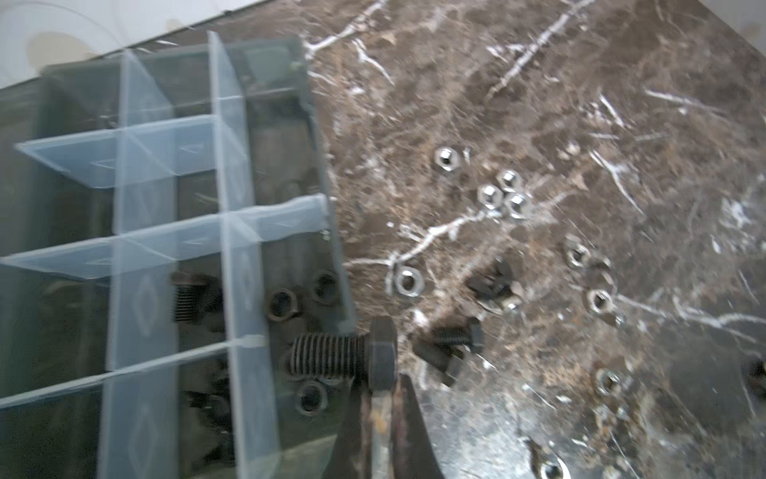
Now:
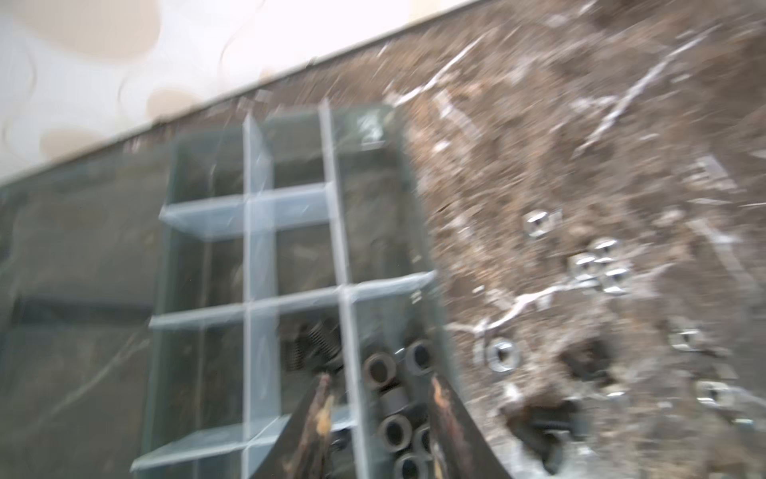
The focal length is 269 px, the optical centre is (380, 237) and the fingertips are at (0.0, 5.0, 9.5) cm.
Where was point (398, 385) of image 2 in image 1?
[301, 315]
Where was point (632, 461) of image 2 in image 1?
[529, 369]
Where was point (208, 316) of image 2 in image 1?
[73, 250]
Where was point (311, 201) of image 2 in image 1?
[203, 136]
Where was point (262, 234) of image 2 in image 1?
[149, 173]
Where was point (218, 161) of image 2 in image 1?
[112, 107]
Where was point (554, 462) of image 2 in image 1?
[450, 373]
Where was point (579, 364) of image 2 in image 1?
[484, 286]
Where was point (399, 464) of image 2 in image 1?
[301, 392]
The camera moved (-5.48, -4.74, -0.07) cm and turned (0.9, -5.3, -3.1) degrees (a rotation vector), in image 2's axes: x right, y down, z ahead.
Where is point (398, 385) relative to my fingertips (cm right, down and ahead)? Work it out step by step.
Match in image 1: (301, 315)
Lens distortion: small
Corrected for the turn = (301, 315) rotated by (-0.9, 5.3, 3.1) degrees = (323, 314)
Shift in x = 323 - 398 = -75 px
Pixels from centre = 323 - 380 = -57 px
Depth = (focal length × move right - pixels from centre × move ahead) / shift = (269 × (-5.48) - (-57) × (-0.07)) / (-75) = (-1474.12 - 3.99) / (-75) = -1478.11 / (-75) = 19.7 cm
Right of the camera ≈ 1.4 cm
Down from the camera ≈ 10.2 cm
From the fingertips = (right, down, depth) - fingertips = (1.4, 10.2, 19.7) - (0.0, 5.0, 9.5) = (1.4, 5.2, 10.2) cm
Would the fingertips close on that exact spot? no
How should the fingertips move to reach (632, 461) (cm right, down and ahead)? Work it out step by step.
Match in image 1: (529, 369)
Lens distortion: small
Corrected for the turn = (529, 369) rotated by (-0.9, 5.3, 3.1) degrees = (557, 391)
Shift in x = 557 - 632 = -75 px
Pixels from centre = 557 - 380 = 177 px
Depth = (focal length × move right - pixels from centre × move ahead) / shift = (269 × (-5.48) - 177 × (-0.07)) / (-75) = (-1474.12 - (-12.39)) / (-75) = -1461.73 / (-75) = 19.5 cm
Right of the camera ≈ 18.4 cm
Down from the camera ≈ 15.3 cm
From the fingertips = (right, down, depth) - fingertips = (18.4, 15.3, 19.5) - (0.0, 5.0, 9.5) = (18.4, 10.3, 10.0) cm
Would the fingertips close on that exact spot? no
